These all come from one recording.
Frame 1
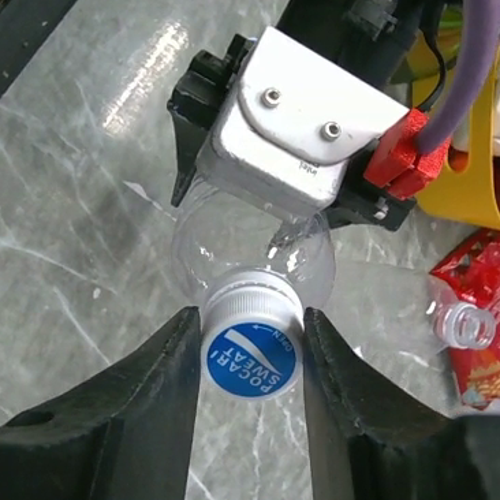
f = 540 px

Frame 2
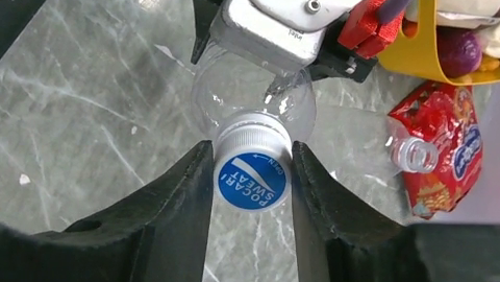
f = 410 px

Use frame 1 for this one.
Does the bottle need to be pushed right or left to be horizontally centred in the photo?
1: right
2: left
2
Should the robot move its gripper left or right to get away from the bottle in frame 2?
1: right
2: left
2
